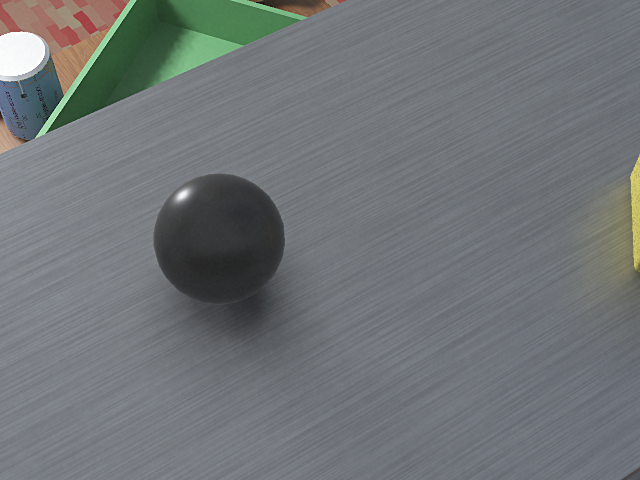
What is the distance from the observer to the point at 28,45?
112.9 cm

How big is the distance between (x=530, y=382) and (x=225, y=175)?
0.517ft

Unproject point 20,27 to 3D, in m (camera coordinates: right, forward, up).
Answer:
(-0.637, 2.172, 0.452)

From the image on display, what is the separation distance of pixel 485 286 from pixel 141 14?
883 millimetres

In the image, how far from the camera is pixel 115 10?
2200 mm

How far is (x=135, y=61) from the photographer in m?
1.261

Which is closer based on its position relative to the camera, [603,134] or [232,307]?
[232,307]

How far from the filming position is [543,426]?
426 mm

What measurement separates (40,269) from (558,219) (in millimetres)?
243

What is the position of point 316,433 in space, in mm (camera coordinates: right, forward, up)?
(-1, 424, -80)

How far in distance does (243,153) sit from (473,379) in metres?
0.160

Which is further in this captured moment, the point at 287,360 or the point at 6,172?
the point at 6,172

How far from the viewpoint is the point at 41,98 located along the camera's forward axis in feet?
3.749

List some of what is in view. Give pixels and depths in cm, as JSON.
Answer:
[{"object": "can", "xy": [27, 83], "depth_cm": 111.4}]

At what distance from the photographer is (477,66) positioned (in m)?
0.536

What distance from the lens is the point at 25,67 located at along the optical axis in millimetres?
1111

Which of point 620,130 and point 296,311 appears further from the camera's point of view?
point 620,130

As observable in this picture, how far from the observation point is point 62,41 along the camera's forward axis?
7.054 ft
